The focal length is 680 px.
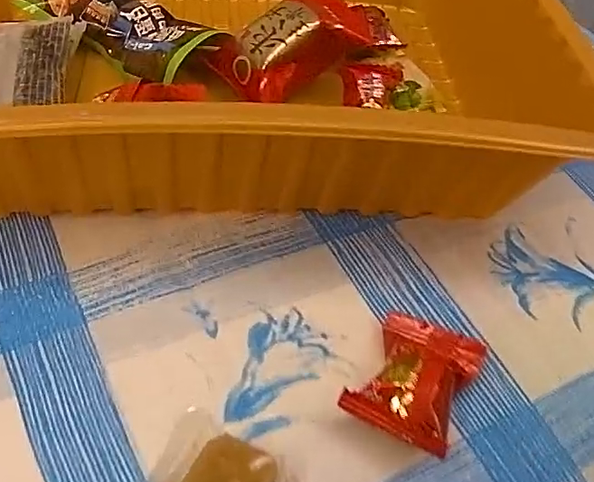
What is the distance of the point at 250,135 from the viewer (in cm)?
19.6

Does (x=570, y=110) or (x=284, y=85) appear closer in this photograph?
(x=570, y=110)

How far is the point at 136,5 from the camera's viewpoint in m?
0.286

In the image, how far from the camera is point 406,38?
337 mm

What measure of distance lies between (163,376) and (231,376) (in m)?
0.021

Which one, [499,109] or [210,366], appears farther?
[499,109]

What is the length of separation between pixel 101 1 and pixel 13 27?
4.1 cm

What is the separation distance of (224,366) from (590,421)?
120 mm

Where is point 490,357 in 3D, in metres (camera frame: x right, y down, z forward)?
(0.064, 0.037, 0.213)

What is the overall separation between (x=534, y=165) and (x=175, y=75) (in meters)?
0.156

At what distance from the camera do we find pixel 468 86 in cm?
30.4

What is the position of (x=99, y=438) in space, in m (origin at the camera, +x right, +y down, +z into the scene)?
(-0.056, 0.055, 0.180)

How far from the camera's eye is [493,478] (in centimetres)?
18.3

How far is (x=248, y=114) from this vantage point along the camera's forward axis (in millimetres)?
179

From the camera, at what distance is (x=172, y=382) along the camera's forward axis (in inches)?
7.66

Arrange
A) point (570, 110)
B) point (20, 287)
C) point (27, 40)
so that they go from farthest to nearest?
point (27, 40) > point (570, 110) > point (20, 287)

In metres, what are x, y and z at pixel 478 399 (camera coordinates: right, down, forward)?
(0.057, 0.049, 0.202)

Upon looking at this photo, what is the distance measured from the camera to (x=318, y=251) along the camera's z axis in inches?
9.28

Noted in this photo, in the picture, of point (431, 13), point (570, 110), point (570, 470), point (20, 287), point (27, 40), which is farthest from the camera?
point (431, 13)

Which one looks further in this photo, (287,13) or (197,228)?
(287,13)

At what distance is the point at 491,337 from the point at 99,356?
12.7 centimetres

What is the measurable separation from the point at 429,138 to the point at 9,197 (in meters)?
0.140

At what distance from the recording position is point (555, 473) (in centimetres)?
18.5
